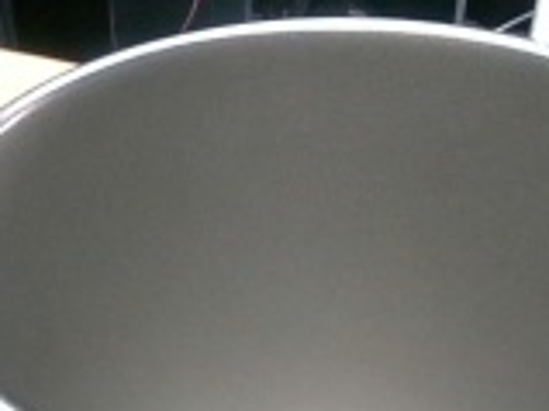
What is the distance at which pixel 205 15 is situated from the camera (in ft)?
4.74

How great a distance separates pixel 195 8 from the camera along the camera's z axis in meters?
1.44

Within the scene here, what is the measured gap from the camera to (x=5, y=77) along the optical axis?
1.595ft

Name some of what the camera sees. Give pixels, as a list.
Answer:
- cup [367, 250]

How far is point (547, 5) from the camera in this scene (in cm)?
164.6
